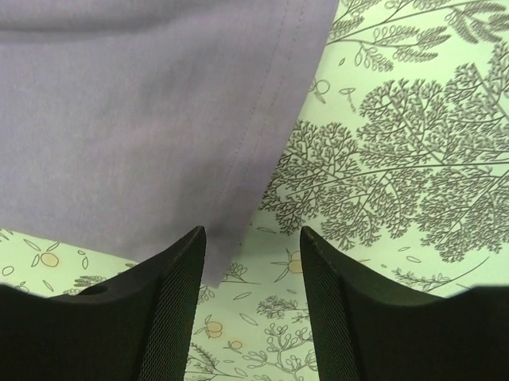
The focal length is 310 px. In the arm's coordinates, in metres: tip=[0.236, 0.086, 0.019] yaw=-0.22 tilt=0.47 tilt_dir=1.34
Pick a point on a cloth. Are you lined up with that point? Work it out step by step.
Cloth: at (149, 111)
Spot straight below the gripper: (252, 223)
Gap right in the picture ~ -0.045 m
Gap up in the picture ~ 0.055 m
Picture right, in the arm's axes = (cos(yaw), sin(yaw)) = (cos(-0.22), sin(-0.22)) = (0.976, -0.218)
Picture up, in the arm's axes = (-sin(yaw), cos(yaw)) = (0.218, 0.976)
Move = gap right * picture right + gap up * picture up = -0.045 * (0.976, -0.218) + 0.055 * (0.218, 0.976) = (-0.032, 0.063) m
Target = tip + move = (0.236, 0.086) + (-0.032, 0.063) = (0.204, 0.149) m
Length of the move = sqrt((-0.032)**2 + 0.063**2) = 0.071 m
Lined up (within 0.02 m)? 0.071 >= 0.02, so no
